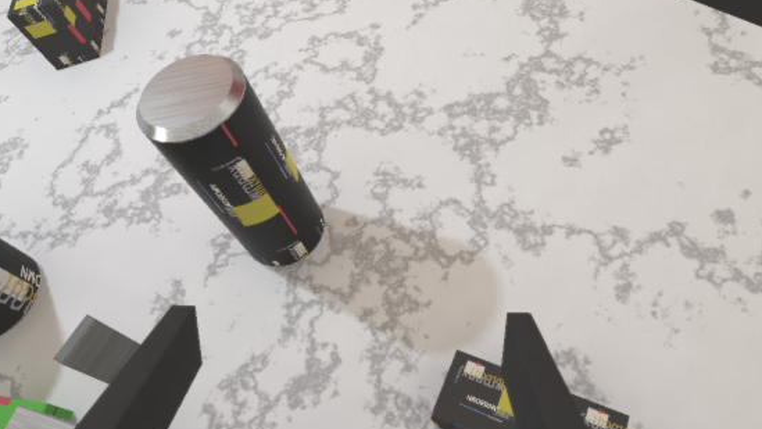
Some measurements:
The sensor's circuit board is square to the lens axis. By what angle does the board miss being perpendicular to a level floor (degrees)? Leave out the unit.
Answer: 57
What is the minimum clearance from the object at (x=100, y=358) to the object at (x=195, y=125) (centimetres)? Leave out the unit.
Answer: 8.1
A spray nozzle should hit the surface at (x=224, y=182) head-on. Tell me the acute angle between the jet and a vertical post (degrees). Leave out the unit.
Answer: 90
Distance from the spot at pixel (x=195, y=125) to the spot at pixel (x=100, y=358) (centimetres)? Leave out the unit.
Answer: 15.5
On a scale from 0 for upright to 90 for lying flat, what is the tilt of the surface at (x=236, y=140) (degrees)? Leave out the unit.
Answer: 0
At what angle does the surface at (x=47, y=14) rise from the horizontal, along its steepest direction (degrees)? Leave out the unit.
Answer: 90
